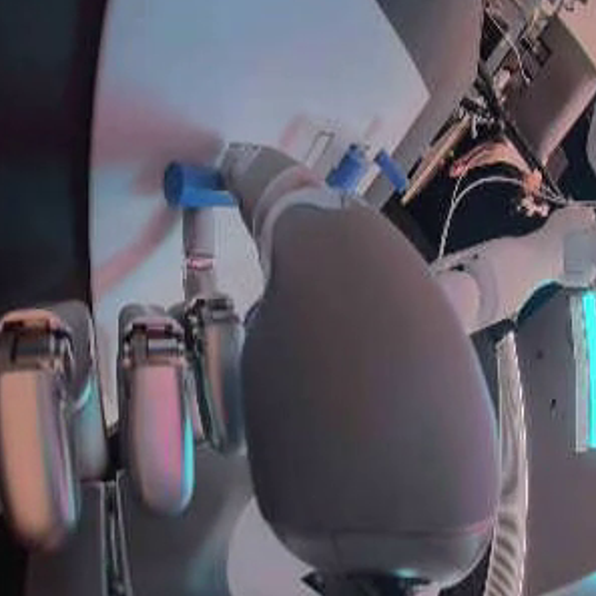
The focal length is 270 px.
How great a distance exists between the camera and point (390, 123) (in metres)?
0.251

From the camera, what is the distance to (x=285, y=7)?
0.250 feet

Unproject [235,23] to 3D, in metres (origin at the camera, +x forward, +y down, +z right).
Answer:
(0.068, -0.072, -0.018)

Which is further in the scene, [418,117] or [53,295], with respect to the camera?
[418,117]

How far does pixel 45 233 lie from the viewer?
66 millimetres

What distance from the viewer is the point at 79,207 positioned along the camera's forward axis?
0.072 meters

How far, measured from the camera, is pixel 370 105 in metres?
0.186

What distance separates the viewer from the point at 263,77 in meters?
0.095

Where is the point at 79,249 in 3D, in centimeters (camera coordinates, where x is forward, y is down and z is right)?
(8.4, -1.5, -8.6)

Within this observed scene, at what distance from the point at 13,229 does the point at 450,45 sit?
1.251 feet

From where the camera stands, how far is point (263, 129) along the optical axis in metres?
0.120

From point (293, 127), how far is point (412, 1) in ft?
0.359

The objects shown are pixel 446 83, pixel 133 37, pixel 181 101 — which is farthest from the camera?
pixel 446 83

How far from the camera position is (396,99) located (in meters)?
0.218

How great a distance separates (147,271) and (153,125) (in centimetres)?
7.1

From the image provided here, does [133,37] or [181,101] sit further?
[181,101]

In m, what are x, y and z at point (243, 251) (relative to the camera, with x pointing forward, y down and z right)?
(0.205, -0.029, -0.042)

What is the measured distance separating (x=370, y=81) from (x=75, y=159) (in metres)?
0.178

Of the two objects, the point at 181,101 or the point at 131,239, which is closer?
the point at 181,101

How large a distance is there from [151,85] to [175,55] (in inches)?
0.41

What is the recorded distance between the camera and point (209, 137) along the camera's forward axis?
97 millimetres

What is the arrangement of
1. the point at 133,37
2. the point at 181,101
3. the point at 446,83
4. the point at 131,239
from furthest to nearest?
the point at 446,83, the point at 131,239, the point at 181,101, the point at 133,37
